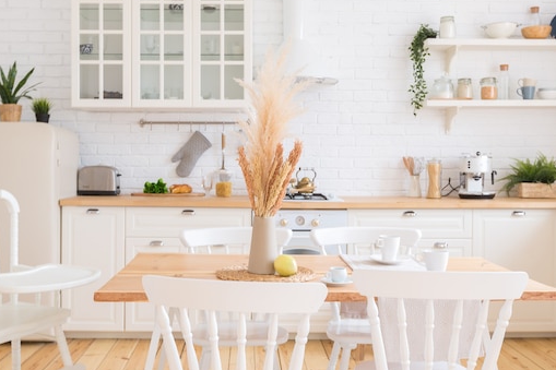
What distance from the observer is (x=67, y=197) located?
13.3ft

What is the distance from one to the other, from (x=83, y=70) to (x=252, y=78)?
116 centimetres

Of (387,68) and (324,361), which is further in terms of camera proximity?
(387,68)

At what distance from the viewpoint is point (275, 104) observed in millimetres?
1881

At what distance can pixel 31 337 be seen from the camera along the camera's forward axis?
3881 mm

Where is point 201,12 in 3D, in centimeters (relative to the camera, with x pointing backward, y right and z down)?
(-419, -52, -117)

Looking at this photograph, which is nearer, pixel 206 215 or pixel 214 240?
pixel 214 240

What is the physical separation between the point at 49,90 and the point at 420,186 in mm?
2790

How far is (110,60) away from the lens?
4.19 metres

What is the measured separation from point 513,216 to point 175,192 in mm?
2256

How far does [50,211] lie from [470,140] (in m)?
2.98

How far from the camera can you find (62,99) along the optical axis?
454cm

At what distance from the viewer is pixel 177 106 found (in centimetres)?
421

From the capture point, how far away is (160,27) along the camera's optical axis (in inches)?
165

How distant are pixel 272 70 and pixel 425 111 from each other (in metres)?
2.99

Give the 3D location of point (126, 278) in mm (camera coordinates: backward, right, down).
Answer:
(-2122, -518, 321)

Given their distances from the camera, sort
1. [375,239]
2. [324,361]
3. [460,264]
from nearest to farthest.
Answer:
[460,264]
[375,239]
[324,361]

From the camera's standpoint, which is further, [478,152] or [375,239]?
[478,152]

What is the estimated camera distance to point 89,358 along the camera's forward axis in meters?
3.64

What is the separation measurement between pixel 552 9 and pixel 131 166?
3.31 meters

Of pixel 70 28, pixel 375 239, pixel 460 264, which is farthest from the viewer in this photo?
pixel 70 28

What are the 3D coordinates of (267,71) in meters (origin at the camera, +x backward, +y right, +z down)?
(-1.87, -0.03, -0.34)

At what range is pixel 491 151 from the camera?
4636 mm
